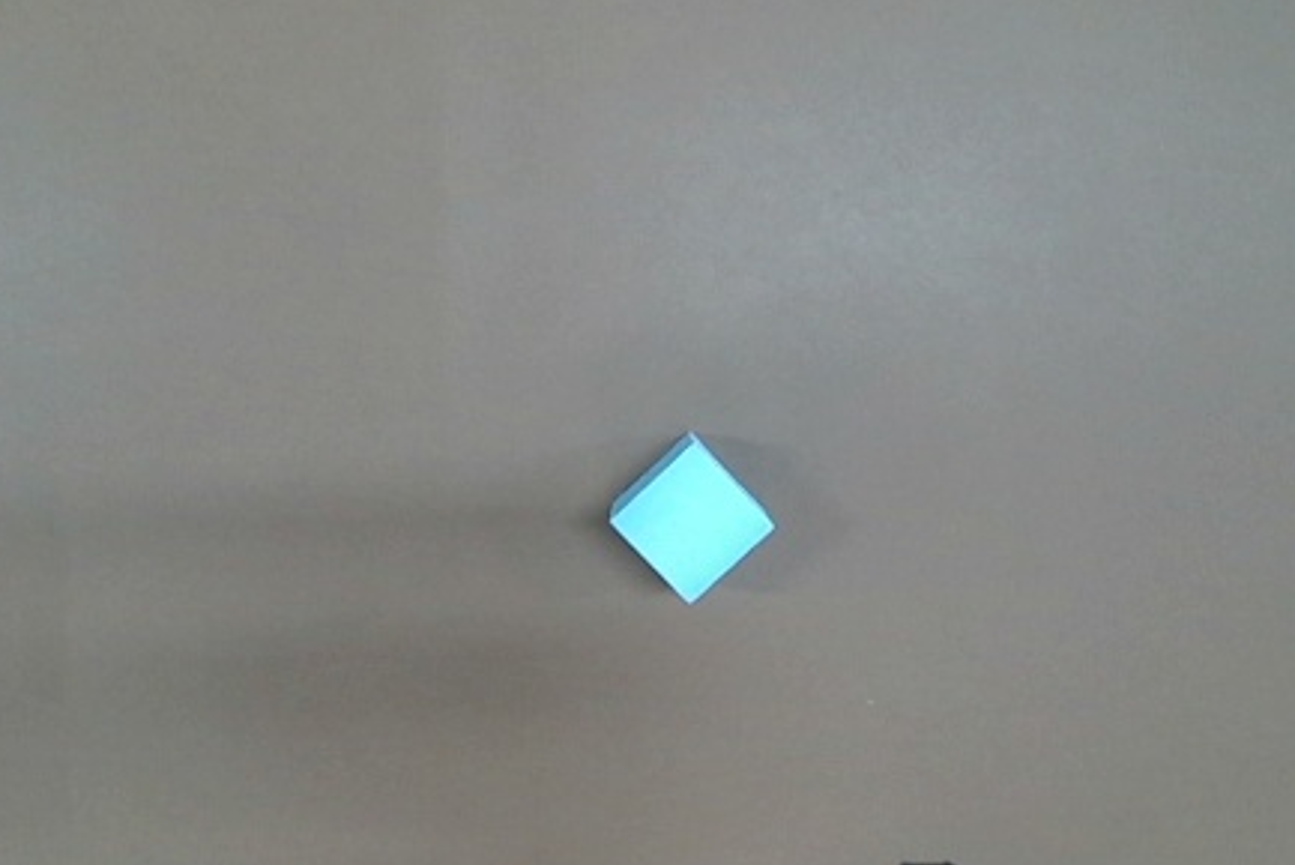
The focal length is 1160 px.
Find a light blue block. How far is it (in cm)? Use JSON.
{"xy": [692, 519], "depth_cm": 59.1}
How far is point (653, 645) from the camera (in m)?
0.659
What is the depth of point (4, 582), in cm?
66.5
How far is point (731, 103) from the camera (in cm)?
61.8
